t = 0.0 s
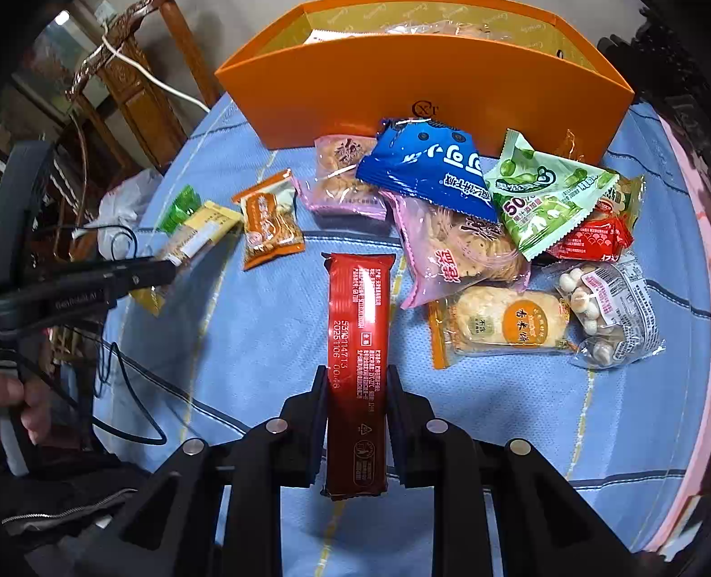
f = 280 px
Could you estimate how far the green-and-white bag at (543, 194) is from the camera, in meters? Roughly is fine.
0.14 meters
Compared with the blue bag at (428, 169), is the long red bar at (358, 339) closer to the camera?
Yes
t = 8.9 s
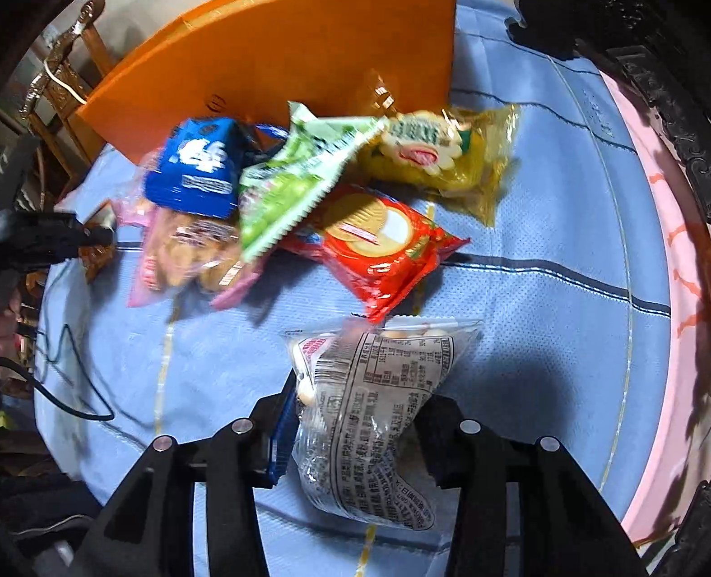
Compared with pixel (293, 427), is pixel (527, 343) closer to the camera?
No
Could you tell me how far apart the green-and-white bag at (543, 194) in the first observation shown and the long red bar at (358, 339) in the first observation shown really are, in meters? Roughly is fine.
0.15 meters
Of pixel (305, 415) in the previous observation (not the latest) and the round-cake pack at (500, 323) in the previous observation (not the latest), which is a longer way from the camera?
The round-cake pack at (500, 323) in the previous observation (not the latest)
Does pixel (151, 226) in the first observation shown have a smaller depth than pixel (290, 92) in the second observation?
No
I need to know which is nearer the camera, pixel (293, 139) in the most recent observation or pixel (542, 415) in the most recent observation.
Pixel (542, 415) in the most recent observation
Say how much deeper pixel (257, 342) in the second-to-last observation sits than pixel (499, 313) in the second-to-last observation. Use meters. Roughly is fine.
0.05 meters
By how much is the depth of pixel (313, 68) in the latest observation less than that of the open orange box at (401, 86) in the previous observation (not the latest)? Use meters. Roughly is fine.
0.04 meters
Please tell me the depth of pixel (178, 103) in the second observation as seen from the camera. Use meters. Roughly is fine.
0.15 meters
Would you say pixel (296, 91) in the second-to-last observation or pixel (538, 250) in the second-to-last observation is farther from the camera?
Pixel (296, 91) in the second-to-last observation
